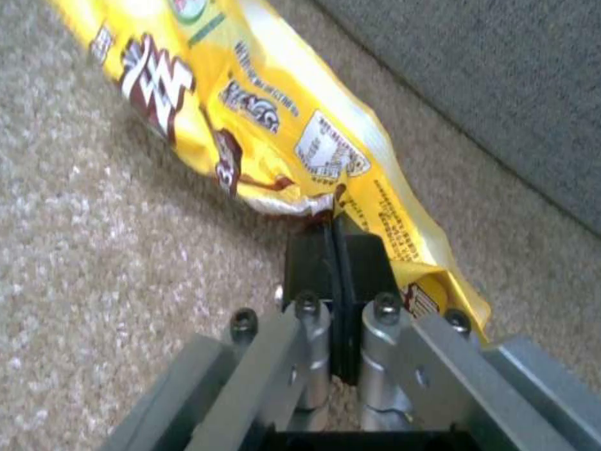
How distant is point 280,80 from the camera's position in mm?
131

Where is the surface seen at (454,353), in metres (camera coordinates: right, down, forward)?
(0.035, 0.022, 0.070)

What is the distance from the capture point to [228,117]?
0.435ft

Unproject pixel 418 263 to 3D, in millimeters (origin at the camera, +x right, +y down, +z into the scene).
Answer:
(49, 12, 129)

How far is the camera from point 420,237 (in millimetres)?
131

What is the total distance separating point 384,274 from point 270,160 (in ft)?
0.192

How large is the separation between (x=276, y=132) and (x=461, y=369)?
97 mm

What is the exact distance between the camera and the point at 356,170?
13.3 centimetres

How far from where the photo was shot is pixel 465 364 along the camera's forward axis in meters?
0.067

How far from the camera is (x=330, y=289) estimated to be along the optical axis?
0.103 meters

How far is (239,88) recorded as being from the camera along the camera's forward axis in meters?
0.132

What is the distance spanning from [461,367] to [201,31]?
0.126 m

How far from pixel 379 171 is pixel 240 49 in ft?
0.230

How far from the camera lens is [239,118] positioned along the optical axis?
133mm

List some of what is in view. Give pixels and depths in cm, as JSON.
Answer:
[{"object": "wrapper", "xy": [262, 123], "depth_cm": 13.3}]
